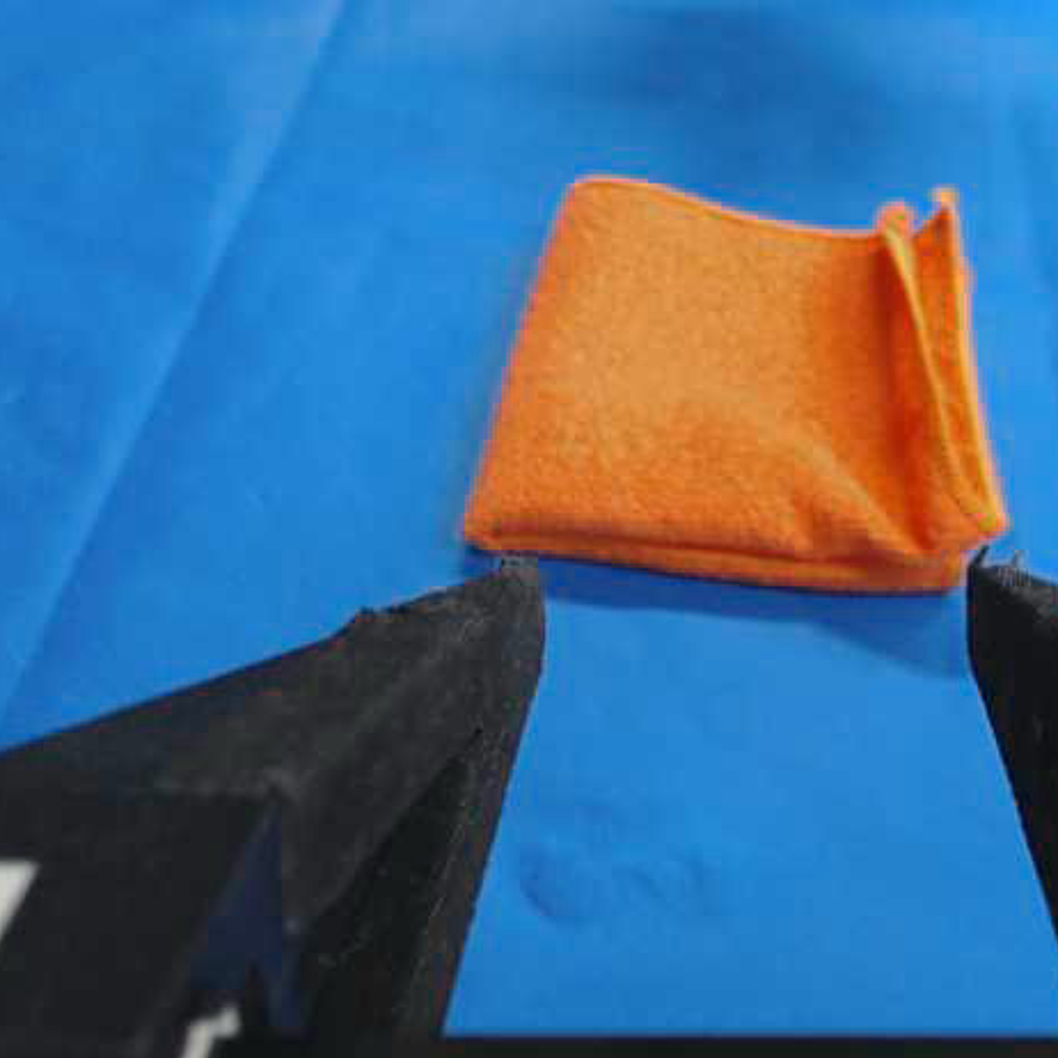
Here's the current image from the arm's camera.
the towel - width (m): 0.136
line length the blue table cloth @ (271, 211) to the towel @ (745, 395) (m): 0.188
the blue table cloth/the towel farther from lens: blue table cloth
